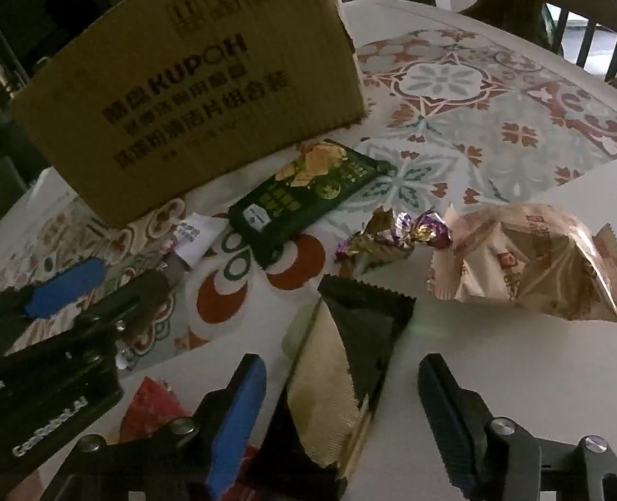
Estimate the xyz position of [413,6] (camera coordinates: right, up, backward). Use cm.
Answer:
(14.8, 37.9, -40.0)

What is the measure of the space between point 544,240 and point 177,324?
17.8 centimetres

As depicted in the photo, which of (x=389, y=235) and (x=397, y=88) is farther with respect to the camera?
(x=397, y=88)

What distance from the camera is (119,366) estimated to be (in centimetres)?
17.1

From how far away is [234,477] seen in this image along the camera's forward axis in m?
0.071

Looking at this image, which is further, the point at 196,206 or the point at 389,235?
the point at 196,206

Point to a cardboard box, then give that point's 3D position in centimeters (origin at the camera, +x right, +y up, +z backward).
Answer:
(194, 100), at (-7.4, 9.5, -19.2)

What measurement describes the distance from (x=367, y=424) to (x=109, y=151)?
0.229 meters

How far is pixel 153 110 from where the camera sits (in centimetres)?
18.9

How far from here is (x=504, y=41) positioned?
262mm

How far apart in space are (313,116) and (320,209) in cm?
8.2

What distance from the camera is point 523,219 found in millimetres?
103

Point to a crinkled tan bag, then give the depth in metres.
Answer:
[528,265], 0.097 metres

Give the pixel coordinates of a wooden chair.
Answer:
(613, 23)

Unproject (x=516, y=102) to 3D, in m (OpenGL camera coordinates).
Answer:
(0.149, 0.113, -0.197)

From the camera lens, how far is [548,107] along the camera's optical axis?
0.184 metres

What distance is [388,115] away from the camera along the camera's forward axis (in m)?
0.225

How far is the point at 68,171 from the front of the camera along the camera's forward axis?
0.663 ft

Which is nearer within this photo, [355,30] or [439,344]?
[439,344]

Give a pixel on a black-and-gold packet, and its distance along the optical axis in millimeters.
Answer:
(337, 374), 111 millimeters

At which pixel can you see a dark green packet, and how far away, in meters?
(304, 198), 0.183 meters

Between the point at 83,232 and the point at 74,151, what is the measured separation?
0.426 ft
